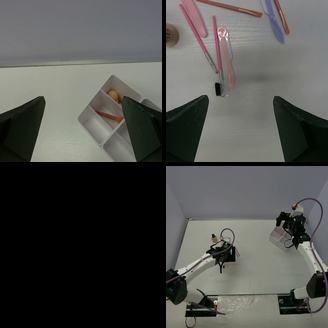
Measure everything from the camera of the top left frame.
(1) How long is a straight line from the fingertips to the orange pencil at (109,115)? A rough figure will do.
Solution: 26 cm.
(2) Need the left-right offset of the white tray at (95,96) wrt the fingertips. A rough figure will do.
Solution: 3 cm right.
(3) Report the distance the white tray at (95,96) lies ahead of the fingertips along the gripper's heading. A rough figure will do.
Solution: 12 cm.
